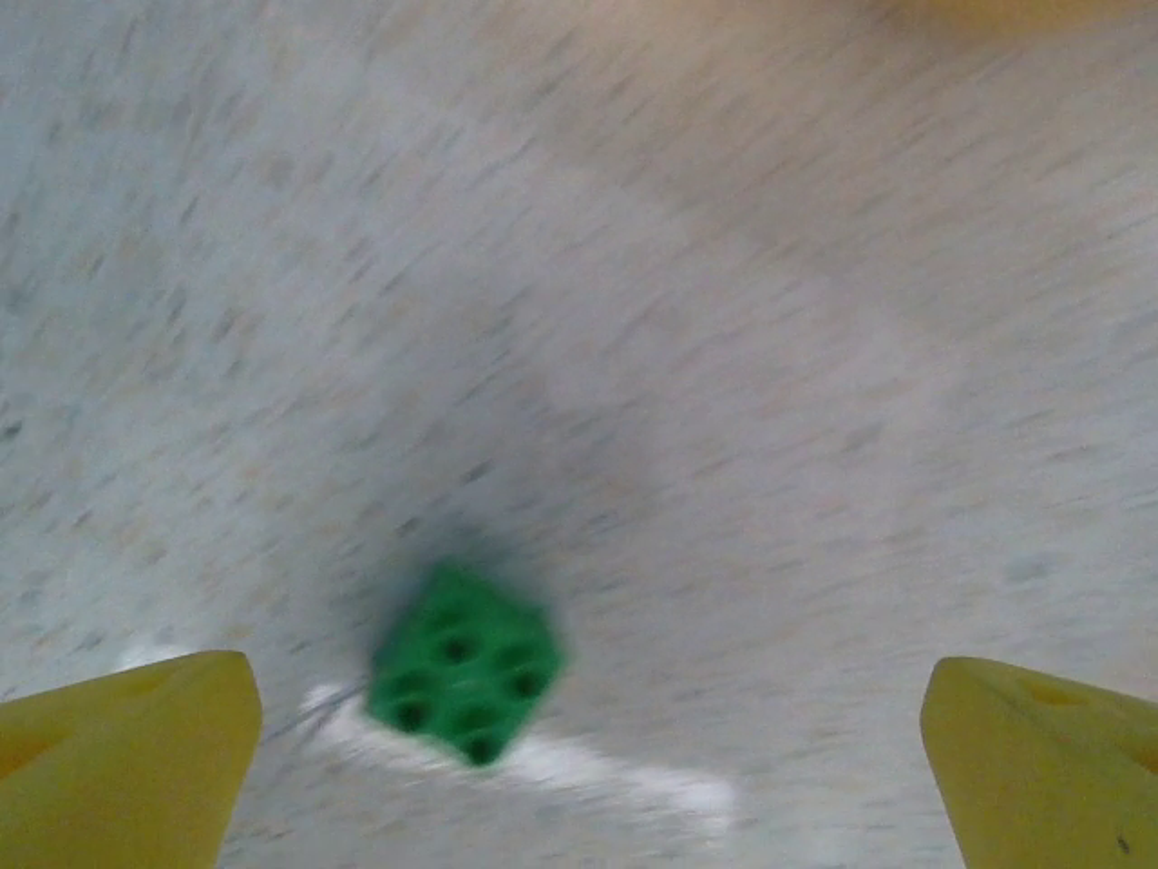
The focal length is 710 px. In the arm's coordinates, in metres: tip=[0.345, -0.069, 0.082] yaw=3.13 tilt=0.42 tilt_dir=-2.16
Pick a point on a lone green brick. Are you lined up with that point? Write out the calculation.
Lone green brick: at (465, 665)
Going straight down, the gripper lands at: (518, 546)
Gap right in the image ≈ -0.013 m
Gap up in the image ≈ -0.018 m
Image right, in the arm's axes = (cos(yaw), sin(yaw)) = (cos(3.13), sin(3.13)) = (-1.000, 0.012)
Image up, in the arm's axes = (-sin(yaw), cos(yaw)) = (-0.012, -1.000)
Move = gap right * image right + gap up * image up = -0.013 * (-1.000, 0.012) + (-0.018) * (-0.012, -1.000) = (0.013, 0.018) m
Goal = tip + move = (0.345, -0.069) + (0.013, 0.018) = (0.358, -0.051) m
Length of the move = sqrt(0.013^2 + 0.018^2) = 0.022 m
Lined up (within 0.02 m)? 0.022 >= 0.02, so no
